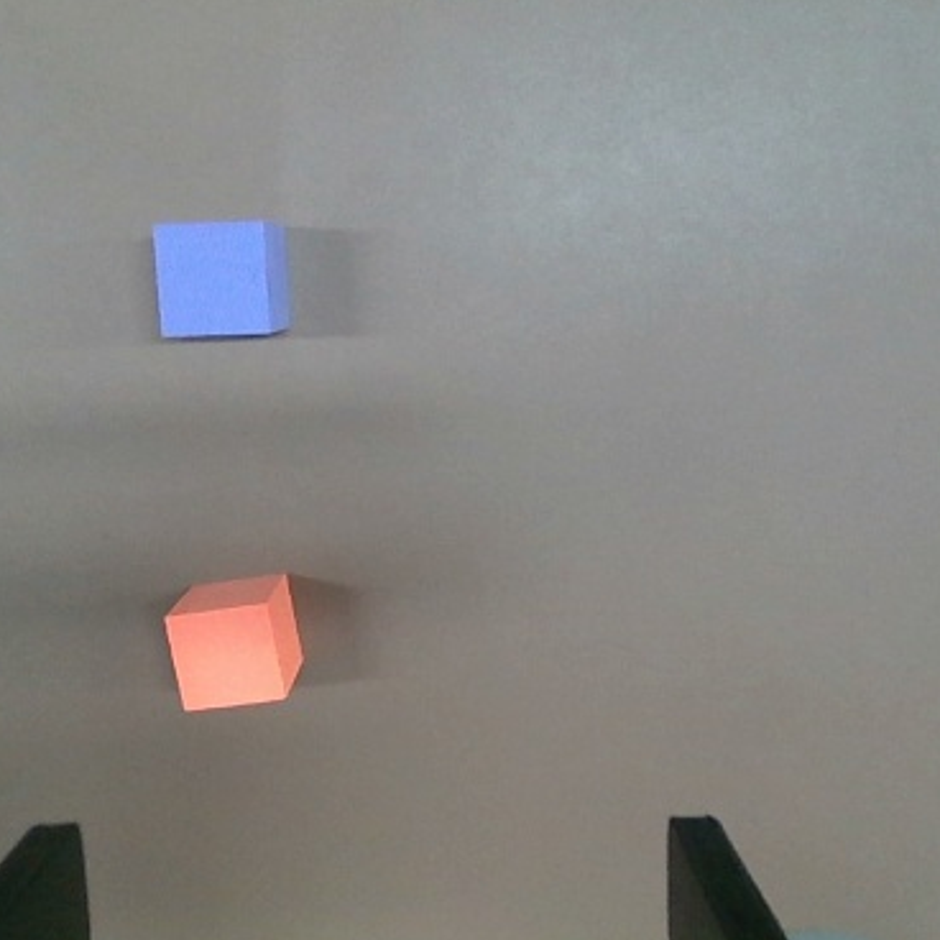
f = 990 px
**Someone who gets it right says the purple block seen at <220, 282> is on which side of the gripper in the camera view, right or left?
A) right
B) left**
B

**Is the purple block seen at <220, 282> more or less of a hazard to an arm working on the right side of the view than to one on the left?
A) more
B) less**
B

**Starting from the centre of the picture, which direction leads away from the orange block seen at <233, 642>, right or left?
A) right
B) left**
A

